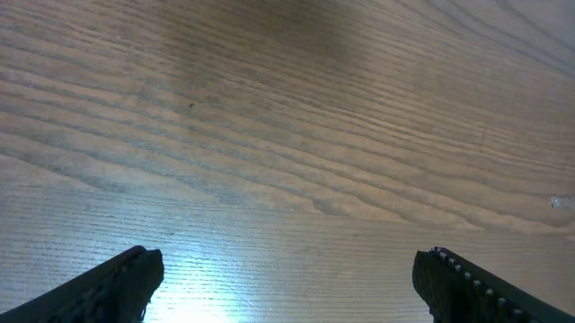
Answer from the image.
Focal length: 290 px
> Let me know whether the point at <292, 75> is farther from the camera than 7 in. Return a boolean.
True
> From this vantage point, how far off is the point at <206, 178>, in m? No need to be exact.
0.23 m.
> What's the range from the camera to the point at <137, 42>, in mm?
Around 203 mm.
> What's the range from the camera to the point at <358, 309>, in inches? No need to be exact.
Its depth is about 11 in.
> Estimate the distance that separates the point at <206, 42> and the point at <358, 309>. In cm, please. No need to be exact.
It's about 27 cm.
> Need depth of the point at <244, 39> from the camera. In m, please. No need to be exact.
I'd say 0.22 m.
